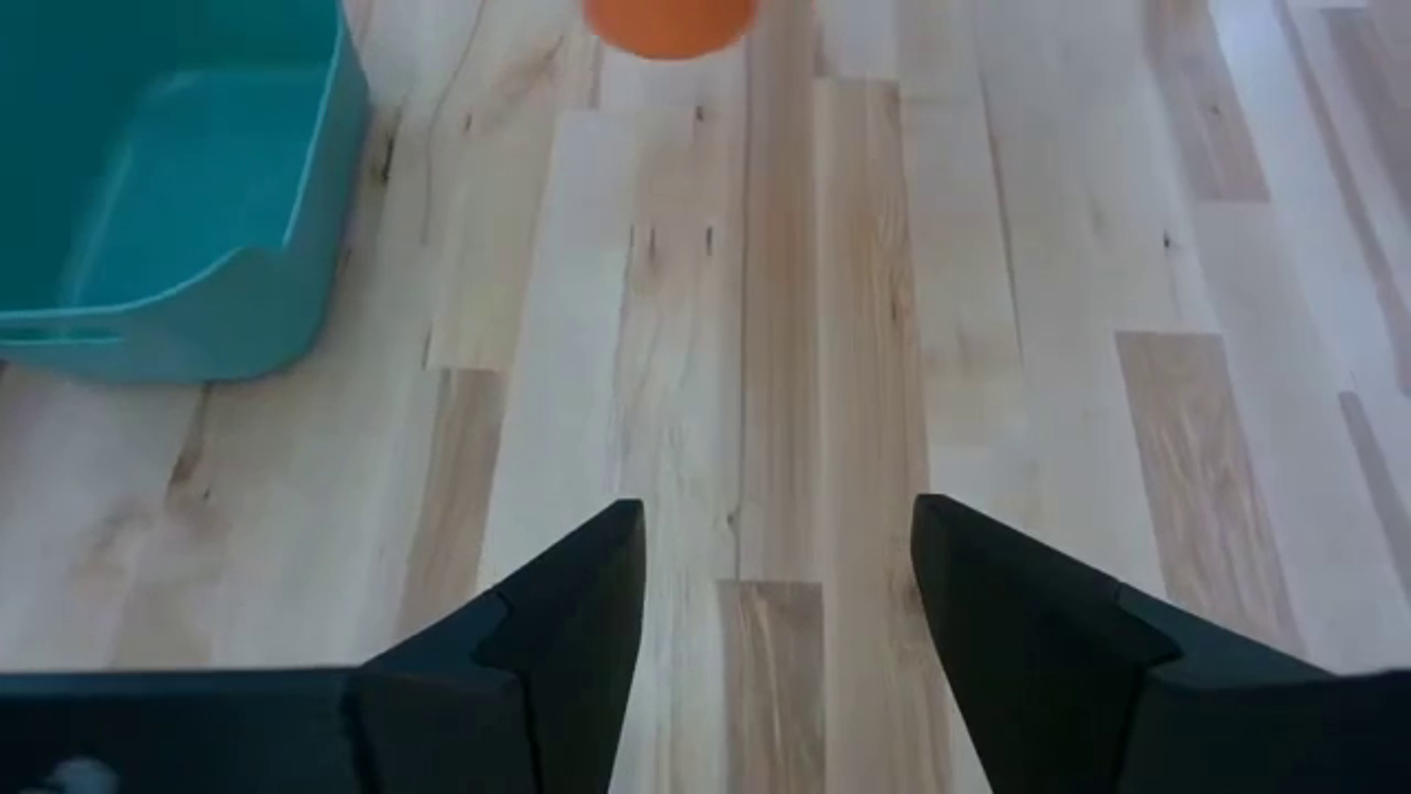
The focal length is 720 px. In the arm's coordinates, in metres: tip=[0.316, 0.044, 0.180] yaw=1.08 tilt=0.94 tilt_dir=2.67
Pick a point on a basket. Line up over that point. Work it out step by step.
Basket: pixel (153, 199)
Going straight down, the gripper lands at: (755, 729)
Gap right in the image ≈ -0.281 m
Gap up in the image ≈ 0.226 m
Image right, in the arm's axes = (cos(yaw), sin(yaw)) = (cos(1.08), sin(1.08)) = (0.471, 0.882)
Image up, in the arm's axes = (-sin(yaw), cos(yaw)) = (-0.882, 0.471)
Move = gap right * image right + gap up * image up = -0.281 * (0.471, 0.882) + 0.226 * (-0.882, 0.471) = (-0.332, -0.141) m
Target = tip + move = (0.316, 0.044) + (-0.332, -0.141) = (-0.016, -0.097) m
Distance to move = sqrt((-0.332)^2 + (-0.141)^2) = 0.361 m
Lined up before the move (within 0.02 m)? 0.361 >= 0.02, so no
